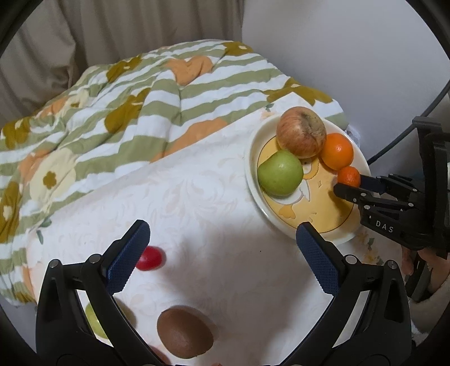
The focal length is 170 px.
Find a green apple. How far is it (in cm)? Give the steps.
Position in the image: (280, 173)
Endpoints: (261, 189), (300, 161)
Apparent size = √((300 − 261)² + (189 − 161)²) = 48 px
True size ≈ 5.3 cm
Depth = focal length × true size / apparent size = 170 × 5.3 / 48 = 18.8 cm
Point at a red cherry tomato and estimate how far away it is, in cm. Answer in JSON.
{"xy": [150, 258], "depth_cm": 15.7}
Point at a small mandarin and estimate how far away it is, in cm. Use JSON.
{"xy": [349, 176], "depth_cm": 17.8}
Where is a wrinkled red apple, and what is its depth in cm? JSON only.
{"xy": [301, 132], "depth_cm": 18.5}
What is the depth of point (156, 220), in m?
0.196
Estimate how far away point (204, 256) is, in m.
0.179
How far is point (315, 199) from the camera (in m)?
0.207
